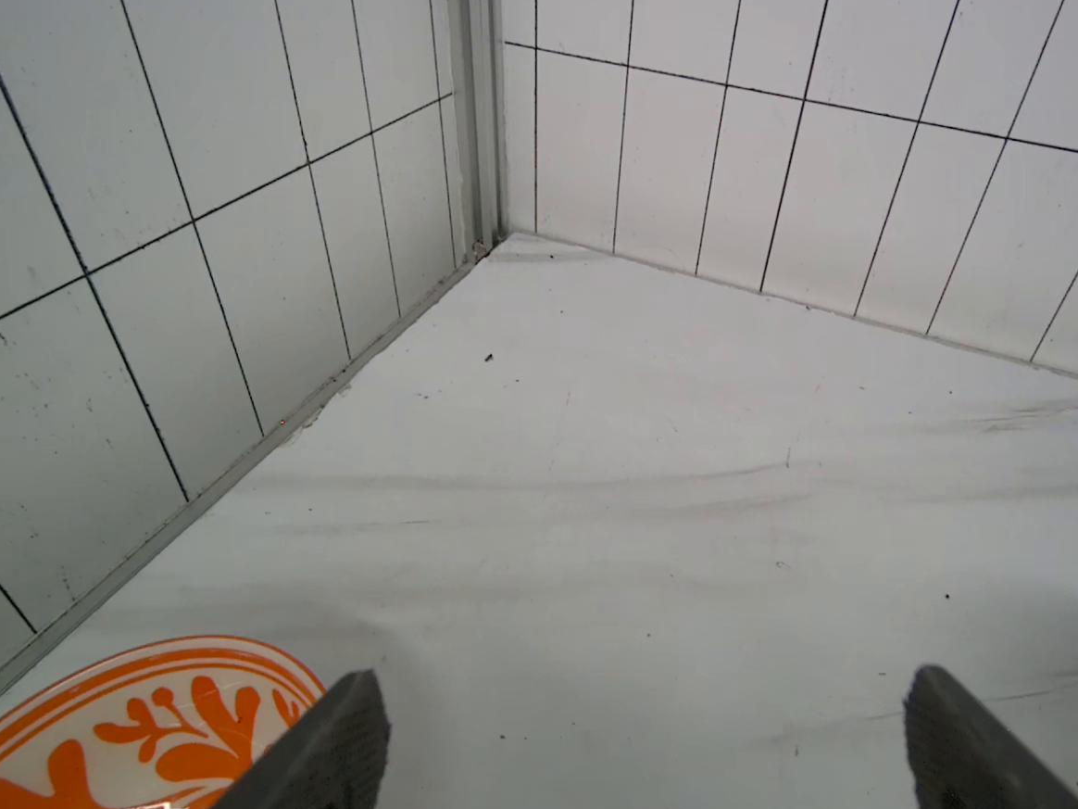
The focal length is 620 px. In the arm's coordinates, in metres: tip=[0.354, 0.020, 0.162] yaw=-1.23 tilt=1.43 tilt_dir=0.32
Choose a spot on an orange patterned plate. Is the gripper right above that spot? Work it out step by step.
Orange patterned plate: at (84, 757)
Where the gripper would land: below the picture
Offset right in the picture ≈ -0.139 m
Offset up in the picture ≈ 0.032 m
Picture right, in the arm's axes = (cos(yaw), sin(yaw)) = (cos(-1.23), sin(-1.23)) = (0.334, -0.942)
Picture up, in the arm's axes = (-sin(yaw), cos(yaw)) = (0.942, 0.334)
Move = offset right × picture right + offset up × picture up = -0.139 × (0.334, -0.942) + 0.032 × (0.942, 0.334) = (-0.016, 0.142) m
New position = tip + move = (0.354, 0.020) + (-0.016, 0.142) = (0.338, 0.162) m
Length of the move = √((-0.016)² + 0.142²) = 0.143 m
Lined up (within 0.02 m)? 0.143 ≥ 0.02, so no
